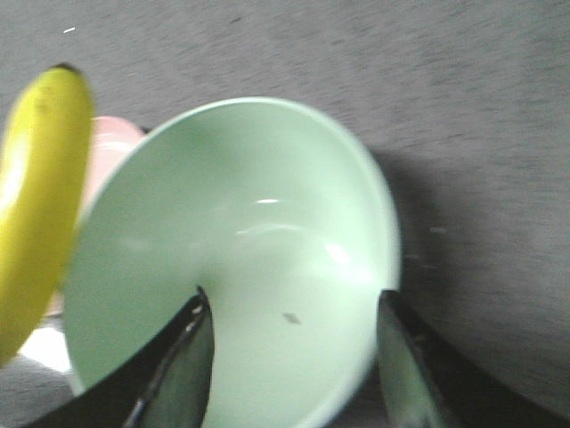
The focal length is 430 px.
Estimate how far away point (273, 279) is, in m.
0.301
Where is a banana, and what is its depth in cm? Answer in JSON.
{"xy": [48, 127], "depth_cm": 18.7}
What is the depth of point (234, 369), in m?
0.271
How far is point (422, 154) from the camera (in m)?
0.315
